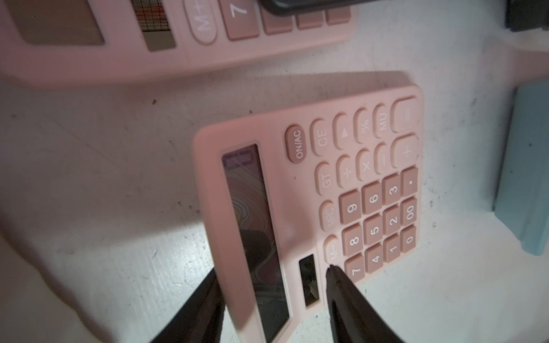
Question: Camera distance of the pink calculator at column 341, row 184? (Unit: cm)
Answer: 11 centimeters

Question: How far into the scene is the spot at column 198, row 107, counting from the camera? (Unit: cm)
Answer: 10 centimeters

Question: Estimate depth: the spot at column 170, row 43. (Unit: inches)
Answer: 3 inches

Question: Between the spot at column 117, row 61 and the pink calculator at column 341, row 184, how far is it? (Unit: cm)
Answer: 11 centimeters

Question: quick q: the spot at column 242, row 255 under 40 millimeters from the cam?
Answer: no

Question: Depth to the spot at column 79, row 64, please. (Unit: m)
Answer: 0.07 meters

